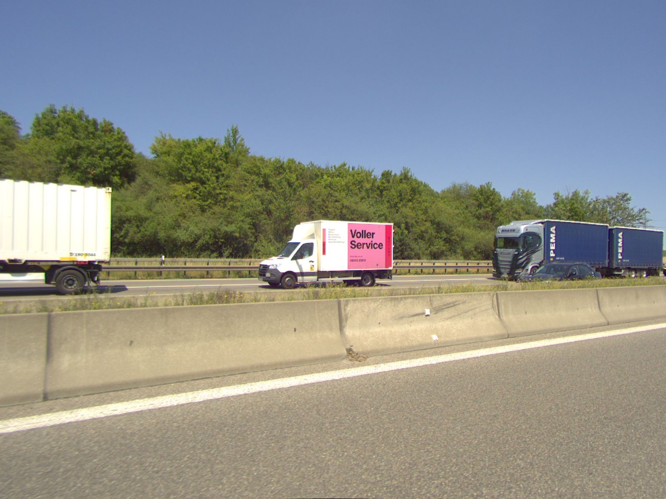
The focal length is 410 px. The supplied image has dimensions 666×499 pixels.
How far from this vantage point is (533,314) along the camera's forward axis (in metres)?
8.23

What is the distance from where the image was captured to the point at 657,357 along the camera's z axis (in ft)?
19.8

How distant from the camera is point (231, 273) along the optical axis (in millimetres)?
25655

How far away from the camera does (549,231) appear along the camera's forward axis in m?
28.2

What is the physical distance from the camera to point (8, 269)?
15670mm

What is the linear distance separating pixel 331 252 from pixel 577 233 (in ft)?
67.7

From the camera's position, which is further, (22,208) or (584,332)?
(22,208)

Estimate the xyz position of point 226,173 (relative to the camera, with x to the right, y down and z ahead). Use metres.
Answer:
(-10.86, -7.46, 41.84)

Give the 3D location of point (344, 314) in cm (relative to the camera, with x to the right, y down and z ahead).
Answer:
(18, 93, 602)

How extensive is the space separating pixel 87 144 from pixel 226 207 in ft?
42.7

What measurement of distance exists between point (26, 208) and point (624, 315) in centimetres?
1813

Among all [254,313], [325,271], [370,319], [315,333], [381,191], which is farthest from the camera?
[381,191]

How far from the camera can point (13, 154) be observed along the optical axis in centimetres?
3573

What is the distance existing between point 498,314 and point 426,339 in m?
1.98

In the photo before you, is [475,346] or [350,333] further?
[475,346]

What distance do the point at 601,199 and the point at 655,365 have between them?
70315 millimetres

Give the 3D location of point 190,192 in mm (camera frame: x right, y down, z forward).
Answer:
(-13253, -5079, 38162)

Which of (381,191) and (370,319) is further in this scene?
(381,191)

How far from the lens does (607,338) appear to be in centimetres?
738

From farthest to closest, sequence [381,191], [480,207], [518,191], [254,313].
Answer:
[518,191] → [480,207] → [381,191] → [254,313]

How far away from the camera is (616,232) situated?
106ft

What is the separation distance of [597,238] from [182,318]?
114ft

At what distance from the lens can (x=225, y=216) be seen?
37292mm
